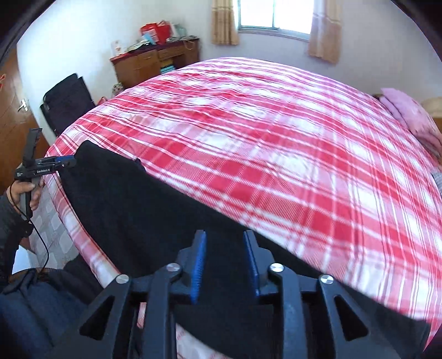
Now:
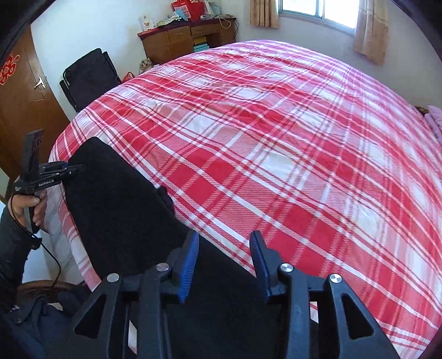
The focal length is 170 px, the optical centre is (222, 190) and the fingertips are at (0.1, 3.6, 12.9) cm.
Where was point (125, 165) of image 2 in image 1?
[113, 154]
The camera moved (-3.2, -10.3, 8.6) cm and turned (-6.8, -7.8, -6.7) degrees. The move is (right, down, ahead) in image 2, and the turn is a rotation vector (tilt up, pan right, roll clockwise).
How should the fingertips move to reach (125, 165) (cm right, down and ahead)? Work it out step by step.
Match in image 1: (113, 154)
Lens distortion: too large to triangulate
Depth by eye ≈ 23.9 cm
Right of the camera ≈ -15.5 cm
Down from the camera ≈ -4.0 cm
Offset = (right, down, depth) - fingertips = (-15.5, -4.0, 23.9) - (0.1, 3.6, 12.9) = (-15.6, -7.6, 11.0) cm
Between the fingers? no
